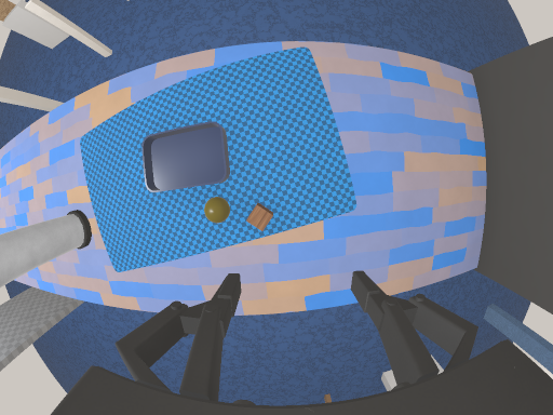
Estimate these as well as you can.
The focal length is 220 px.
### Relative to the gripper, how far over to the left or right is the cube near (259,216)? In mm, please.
39 mm to the left.

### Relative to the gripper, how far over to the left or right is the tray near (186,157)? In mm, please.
170 mm to the left.

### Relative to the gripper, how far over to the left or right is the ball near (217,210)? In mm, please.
103 mm to the left.

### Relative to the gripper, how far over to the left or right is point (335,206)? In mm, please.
90 mm to the right.

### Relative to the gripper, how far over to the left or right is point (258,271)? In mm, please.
46 mm to the left.

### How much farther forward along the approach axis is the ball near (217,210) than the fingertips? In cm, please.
21.8 cm.

